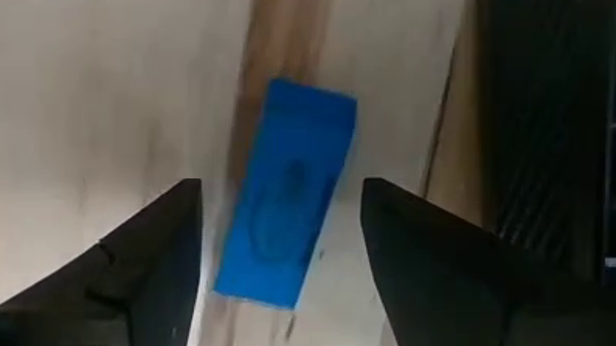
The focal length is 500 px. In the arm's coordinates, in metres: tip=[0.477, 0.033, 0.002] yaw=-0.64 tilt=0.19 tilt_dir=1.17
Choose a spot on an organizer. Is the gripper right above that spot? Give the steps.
Organizer: pixel (605, 126)
Spot straight below the gripper: (289, 197)
Error right in the picture ≈ 0.043 m
Error up in the picture ≈ 0.022 m
Picture right, in the arm's axes = (cos(yaw), sin(yaw)) = (cos(-0.64), sin(-0.64)) = (0.802, -0.597)
Picture up, in the arm's axes = (-sin(yaw), cos(yaw)) = (0.597, 0.802)
Move = error right × picture right + error up × picture up = 0.043 × (0.802, -0.597) + 0.022 × (0.597, 0.802) = (0.048, -0.008) m
Goal = tip + move = (0.477, 0.033) + (0.048, -0.008) = (0.525, 0.025) m
Length of the move = √(0.048² + (-0.008)²) = 0.049 m
Lined up (within 0.02 m)? 0.049 ≥ 0.02, so no
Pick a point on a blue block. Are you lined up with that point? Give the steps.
Blue block: pixel (283, 193)
Spot straight below the gripper: (289, 197)
Error right in the picture ≈ -0.002 m
Error up in the picture ≈ 0.002 m
Picture right, in the arm's axes = (cos(yaw), sin(yaw)) = (cos(-0.64), sin(-0.64)) = (0.802, -0.597)
Picture up, in the arm's axes = (-sin(yaw), cos(yaw)) = (0.597, 0.802)
Move = error right × picture right + error up × picture up = -0.002 × (0.802, -0.597) + 0.002 × (0.597, 0.802) = (0.000, 0.003) m
Goal = tip + move = (0.477, 0.033) + (0.000, 0.003) = (0.477, 0.036) m
Length of the move = √(0.000² + 0.003²) = 0.003 m
Lined up (within 0.02 m)? 0.003 < 0.02, so yes
